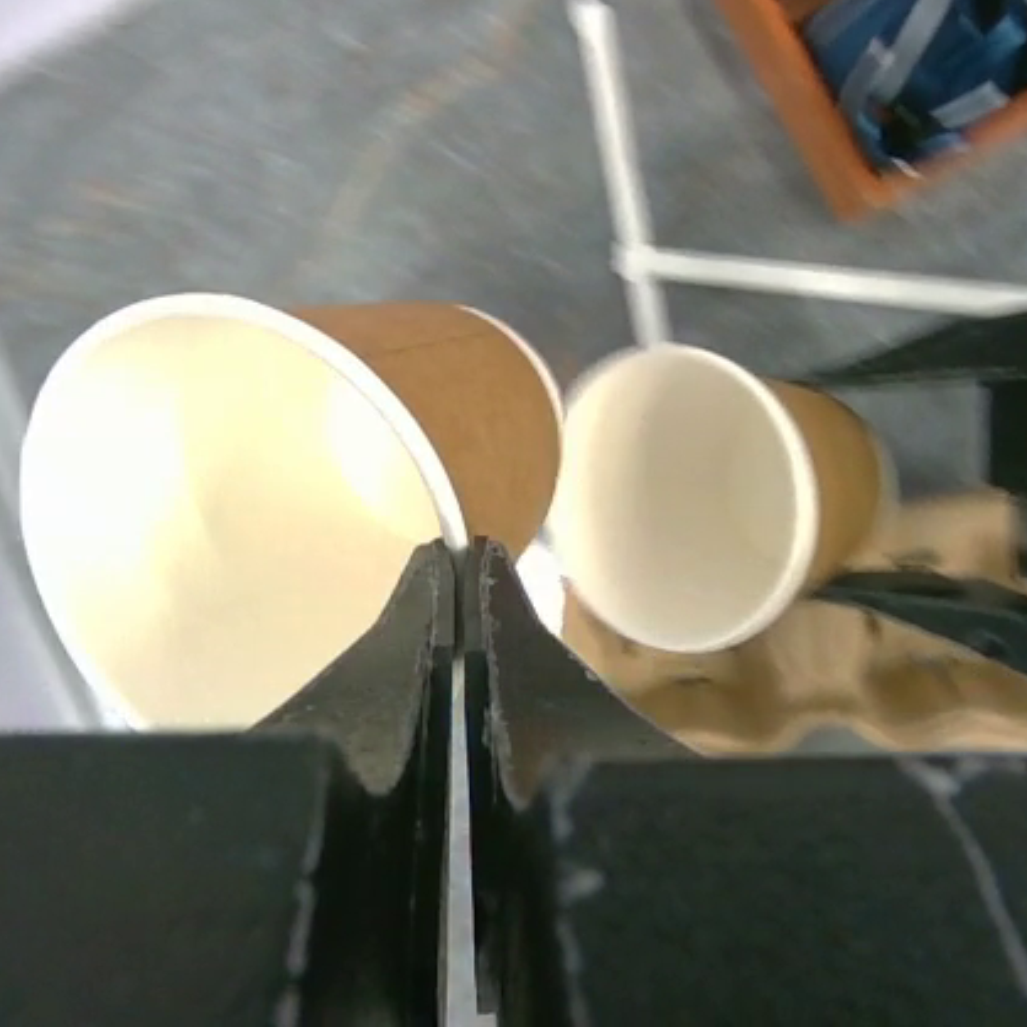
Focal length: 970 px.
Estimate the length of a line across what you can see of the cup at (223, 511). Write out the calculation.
Real size ≈ 9.0 cm
Edges: (20, 511), (544, 511)
Size in pixels = 544 - 20 = 524 px
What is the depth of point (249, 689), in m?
0.173
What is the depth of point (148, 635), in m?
0.171
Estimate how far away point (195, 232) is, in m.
0.483
